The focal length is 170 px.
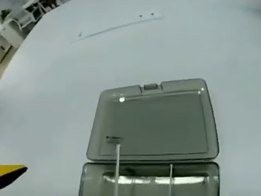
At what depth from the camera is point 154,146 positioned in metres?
0.193

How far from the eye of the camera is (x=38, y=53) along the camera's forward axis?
0.553 metres

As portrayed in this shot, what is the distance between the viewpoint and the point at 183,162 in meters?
0.156

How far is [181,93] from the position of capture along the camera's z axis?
227mm

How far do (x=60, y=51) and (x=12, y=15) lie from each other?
11.110 ft

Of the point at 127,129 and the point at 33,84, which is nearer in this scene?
the point at 127,129

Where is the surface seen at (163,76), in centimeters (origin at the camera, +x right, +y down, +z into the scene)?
(5.7, -3.9, 28.4)

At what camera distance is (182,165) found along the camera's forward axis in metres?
0.158

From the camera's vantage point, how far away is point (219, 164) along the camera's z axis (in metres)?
0.177

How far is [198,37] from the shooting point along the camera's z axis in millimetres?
318

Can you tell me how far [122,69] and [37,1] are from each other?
11.298 feet

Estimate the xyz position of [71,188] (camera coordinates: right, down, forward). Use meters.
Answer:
(-0.092, 0.138, 0.216)

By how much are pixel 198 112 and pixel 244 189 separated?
0.387ft

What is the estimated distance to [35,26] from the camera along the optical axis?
2.874 ft

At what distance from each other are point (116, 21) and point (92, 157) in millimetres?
406

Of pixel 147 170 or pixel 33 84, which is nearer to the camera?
pixel 147 170

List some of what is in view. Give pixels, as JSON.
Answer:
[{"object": "clear divider", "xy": [115, 172]}]
